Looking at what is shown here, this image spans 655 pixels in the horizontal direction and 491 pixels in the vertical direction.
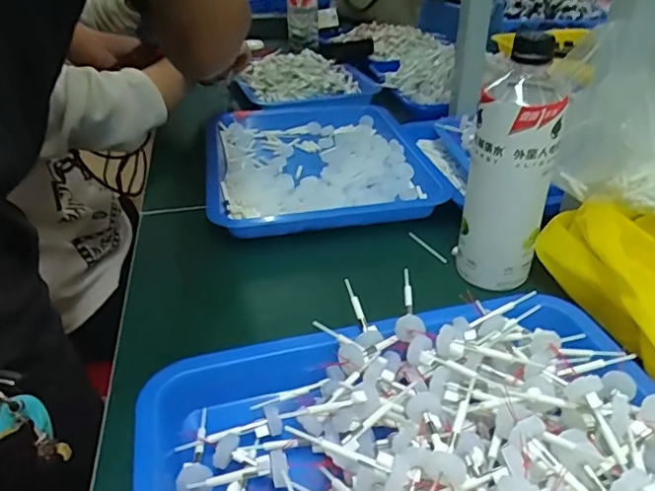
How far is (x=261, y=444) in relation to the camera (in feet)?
1.17

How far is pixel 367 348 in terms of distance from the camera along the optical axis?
1.267 feet

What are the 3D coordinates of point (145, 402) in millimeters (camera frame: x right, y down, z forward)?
(-117, 102, 358)

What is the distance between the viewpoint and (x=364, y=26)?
1.29m

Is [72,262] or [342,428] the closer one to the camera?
[342,428]

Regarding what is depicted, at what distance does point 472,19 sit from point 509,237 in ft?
1.35

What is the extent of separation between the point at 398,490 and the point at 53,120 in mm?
594

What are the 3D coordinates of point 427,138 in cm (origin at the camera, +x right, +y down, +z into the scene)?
(14.1, -15.1, 77.0)

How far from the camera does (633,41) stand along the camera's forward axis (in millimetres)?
439

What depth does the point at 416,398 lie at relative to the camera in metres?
0.34

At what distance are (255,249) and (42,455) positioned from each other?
0.934ft

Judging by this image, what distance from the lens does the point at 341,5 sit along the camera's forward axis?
1.84m

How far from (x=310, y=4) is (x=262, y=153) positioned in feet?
1.92

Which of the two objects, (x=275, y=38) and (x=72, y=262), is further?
(x=275, y=38)

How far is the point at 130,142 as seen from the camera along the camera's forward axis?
0.73 meters

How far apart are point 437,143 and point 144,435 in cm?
54.9

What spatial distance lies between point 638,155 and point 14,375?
508mm

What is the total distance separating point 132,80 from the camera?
0.72 metres

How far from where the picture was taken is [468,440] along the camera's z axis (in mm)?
316

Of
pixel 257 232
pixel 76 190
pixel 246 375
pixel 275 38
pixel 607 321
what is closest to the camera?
pixel 246 375

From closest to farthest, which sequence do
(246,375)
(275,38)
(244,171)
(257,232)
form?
(246,375) → (257,232) → (244,171) → (275,38)

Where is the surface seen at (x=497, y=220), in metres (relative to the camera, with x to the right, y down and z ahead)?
(0.146, -0.022, 0.467)

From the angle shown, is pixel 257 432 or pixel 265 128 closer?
pixel 257 432
